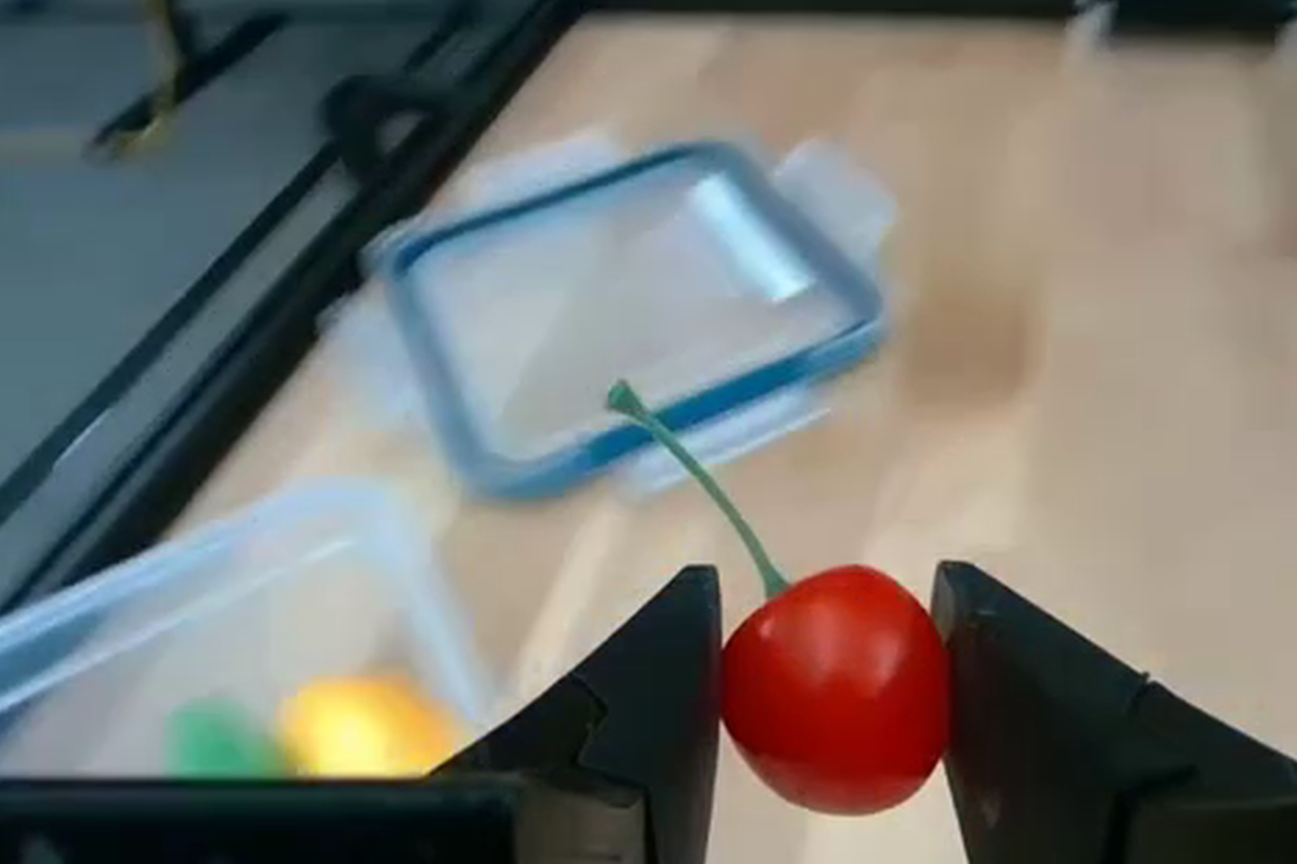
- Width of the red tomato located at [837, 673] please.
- About 2.2 cm.
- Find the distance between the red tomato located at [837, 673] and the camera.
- About 8.4 cm.
